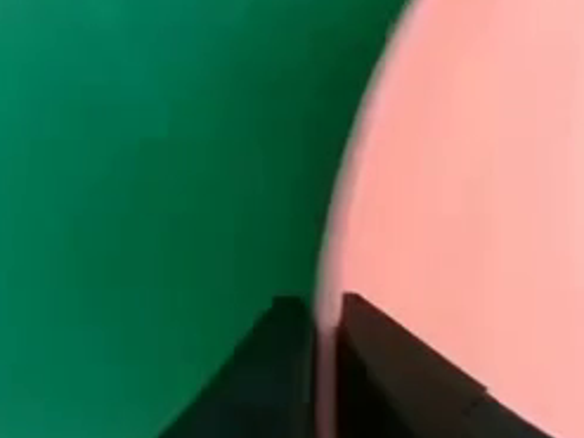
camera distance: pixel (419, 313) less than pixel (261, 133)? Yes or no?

Yes.

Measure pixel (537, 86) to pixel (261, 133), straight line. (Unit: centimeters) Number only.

5.2

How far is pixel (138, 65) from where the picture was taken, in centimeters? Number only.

13.9

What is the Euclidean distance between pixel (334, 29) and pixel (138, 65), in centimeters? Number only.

4.1

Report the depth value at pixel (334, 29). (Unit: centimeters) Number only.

15.5

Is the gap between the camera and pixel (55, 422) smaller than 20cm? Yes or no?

Yes.

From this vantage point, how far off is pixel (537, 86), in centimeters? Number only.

13.2

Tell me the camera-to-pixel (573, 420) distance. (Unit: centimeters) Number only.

14.3

